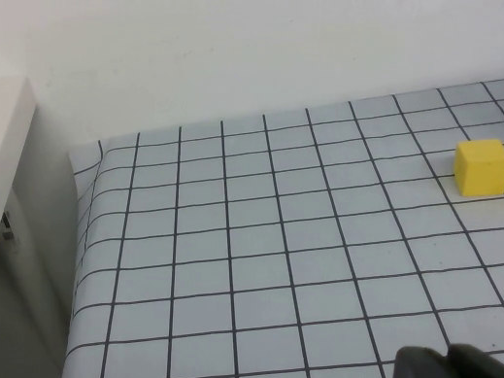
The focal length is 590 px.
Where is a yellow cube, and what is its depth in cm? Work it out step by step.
Location: (481, 160)
Edge pixels: (482, 140), (482, 194)
Size in pixels = 194 - 140 = 54 px
Physical size ~ 4.9 cm
Depth = focal length * physical size / size in pixels = 590 * 4.9 / 54 = 53.5 cm
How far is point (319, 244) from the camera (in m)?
0.515
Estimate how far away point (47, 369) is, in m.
0.962
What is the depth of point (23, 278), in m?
0.775
